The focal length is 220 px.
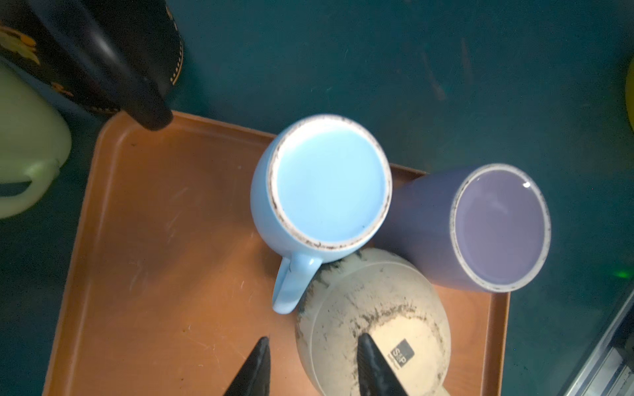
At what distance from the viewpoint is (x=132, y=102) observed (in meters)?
0.10

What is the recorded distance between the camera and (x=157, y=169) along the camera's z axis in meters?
0.18

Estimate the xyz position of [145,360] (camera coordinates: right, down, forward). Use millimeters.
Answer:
(-131, 104, 173)

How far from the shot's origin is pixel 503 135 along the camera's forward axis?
9.76 inches

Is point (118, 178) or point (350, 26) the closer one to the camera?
point (118, 178)

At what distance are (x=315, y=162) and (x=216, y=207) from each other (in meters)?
0.12

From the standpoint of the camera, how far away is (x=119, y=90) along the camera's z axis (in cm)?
9.4

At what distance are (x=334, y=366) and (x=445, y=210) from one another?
0.11 metres

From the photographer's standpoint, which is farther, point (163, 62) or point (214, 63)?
point (214, 63)

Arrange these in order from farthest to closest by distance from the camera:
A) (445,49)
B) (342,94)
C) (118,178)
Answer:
(445,49) > (342,94) > (118,178)

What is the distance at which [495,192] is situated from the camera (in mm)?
137

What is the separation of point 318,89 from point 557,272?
0.33m

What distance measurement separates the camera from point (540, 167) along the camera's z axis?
25.6cm

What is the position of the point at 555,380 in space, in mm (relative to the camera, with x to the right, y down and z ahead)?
(278, 171, 250)

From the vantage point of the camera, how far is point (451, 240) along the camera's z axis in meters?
0.13

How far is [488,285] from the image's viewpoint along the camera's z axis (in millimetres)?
133

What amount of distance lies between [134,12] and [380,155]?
0.14m

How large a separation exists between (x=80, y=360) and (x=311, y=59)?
29.9cm

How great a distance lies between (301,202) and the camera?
9.7cm

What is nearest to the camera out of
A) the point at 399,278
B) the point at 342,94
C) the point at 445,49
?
the point at 399,278

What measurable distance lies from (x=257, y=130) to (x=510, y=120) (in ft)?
0.92

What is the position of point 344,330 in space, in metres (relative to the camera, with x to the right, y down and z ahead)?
(0.018, 0.059, 0.125)
